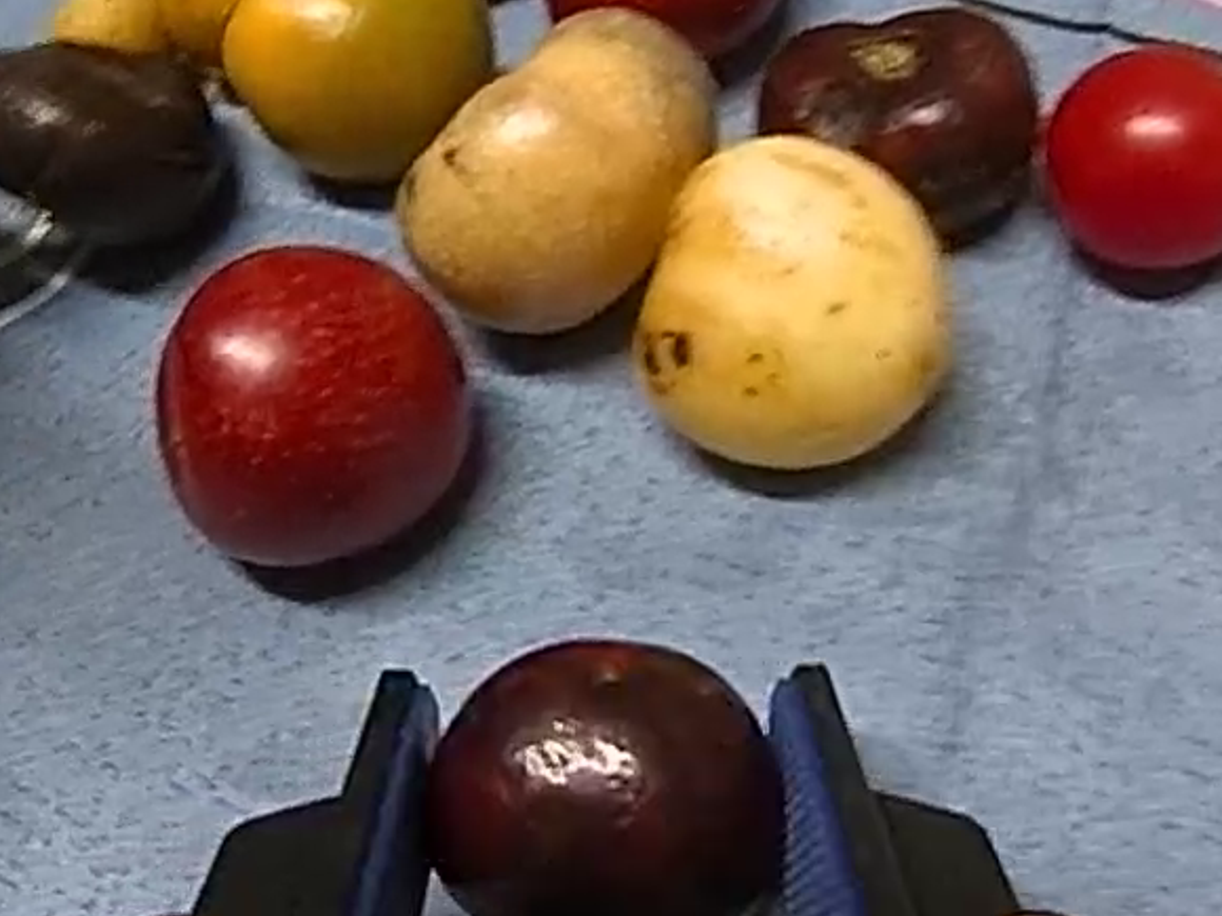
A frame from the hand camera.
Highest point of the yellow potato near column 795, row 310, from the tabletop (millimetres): 31
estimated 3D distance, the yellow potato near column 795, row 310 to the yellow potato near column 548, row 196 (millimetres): 33
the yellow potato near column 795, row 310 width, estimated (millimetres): 35
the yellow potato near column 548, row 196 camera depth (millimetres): 153
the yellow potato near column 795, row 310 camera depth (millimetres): 140
